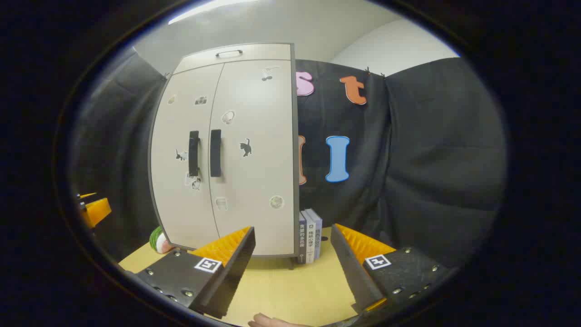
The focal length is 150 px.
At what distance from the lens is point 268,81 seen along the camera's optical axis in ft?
1.31

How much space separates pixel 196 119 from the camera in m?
0.37

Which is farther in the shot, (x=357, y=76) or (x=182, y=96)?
(x=357, y=76)

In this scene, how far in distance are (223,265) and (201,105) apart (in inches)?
19.72

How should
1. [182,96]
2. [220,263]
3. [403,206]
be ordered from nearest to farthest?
[220,263], [182,96], [403,206]

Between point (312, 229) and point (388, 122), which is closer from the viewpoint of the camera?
point (312, 229)

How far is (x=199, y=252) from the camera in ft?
0.26

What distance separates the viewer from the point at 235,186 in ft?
1.34

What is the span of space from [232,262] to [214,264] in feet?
0.05

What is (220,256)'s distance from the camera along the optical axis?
3.11 inches

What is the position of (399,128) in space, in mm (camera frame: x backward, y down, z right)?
(-735, -287, 714)

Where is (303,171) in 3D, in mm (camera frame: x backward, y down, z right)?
(-942, 32, 81)

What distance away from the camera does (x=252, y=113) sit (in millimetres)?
401

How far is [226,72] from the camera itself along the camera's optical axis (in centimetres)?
37.4

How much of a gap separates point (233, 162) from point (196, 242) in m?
0.40

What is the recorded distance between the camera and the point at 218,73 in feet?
1.21

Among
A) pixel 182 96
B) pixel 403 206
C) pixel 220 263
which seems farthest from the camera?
pixel 403 206

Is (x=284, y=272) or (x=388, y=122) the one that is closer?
(x=284, y=272)

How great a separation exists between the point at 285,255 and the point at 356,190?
0.69 meters

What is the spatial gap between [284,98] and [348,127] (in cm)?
64.9

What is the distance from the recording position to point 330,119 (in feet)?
2.95

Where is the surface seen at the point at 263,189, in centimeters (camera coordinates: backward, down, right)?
(-42.2, 7.6, -8.2)

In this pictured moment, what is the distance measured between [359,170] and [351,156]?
0.13m
